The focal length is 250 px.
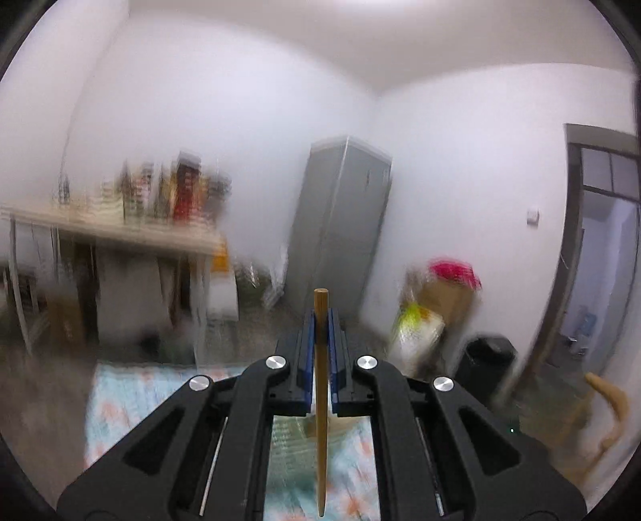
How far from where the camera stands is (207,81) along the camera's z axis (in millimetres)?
1709

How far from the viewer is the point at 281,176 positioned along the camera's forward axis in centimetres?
233.6

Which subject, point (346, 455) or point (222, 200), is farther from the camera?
point (222, 200)

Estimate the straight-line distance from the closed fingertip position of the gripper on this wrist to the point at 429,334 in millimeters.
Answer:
1473

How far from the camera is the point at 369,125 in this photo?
2.728 metres

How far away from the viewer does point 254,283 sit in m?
2.070

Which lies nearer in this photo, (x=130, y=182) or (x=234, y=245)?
(x=130, y=182)

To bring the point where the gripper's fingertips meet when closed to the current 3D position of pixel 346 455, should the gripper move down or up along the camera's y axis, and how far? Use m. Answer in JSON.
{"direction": "down", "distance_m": 0.348}

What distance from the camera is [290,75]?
210.0 cm

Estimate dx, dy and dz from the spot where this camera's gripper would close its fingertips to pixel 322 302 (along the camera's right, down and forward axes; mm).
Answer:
(1, -12, -11)

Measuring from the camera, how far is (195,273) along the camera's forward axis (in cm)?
167.9

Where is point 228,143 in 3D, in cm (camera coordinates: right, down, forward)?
(-86.1, -103.5, 199.5)

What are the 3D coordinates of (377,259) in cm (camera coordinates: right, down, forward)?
(55.0, 4.1, 242.2)

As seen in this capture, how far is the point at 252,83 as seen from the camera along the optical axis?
193.4 centimetres

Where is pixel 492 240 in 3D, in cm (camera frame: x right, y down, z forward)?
(123.6, -10.9, 147.5)

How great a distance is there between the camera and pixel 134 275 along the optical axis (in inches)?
44.75

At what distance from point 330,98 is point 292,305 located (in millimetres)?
2286

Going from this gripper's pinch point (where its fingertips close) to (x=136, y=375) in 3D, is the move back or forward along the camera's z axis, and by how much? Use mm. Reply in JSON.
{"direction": "forward", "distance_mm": 244}

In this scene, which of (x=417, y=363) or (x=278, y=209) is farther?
(x=278, y=209)

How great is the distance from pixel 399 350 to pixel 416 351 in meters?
0.122

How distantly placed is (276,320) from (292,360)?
207.9 cm

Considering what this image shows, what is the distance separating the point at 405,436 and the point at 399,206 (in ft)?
7.784

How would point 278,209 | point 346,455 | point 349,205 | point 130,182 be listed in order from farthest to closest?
1. point 278,209
2. point 349,205
3. point 130,182
4. point 346,455

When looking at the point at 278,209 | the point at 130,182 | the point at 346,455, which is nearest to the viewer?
the point at 346,455

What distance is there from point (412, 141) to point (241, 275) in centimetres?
207.9

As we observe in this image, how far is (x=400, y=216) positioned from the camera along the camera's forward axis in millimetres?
2237

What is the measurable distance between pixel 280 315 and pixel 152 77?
261.9 cm
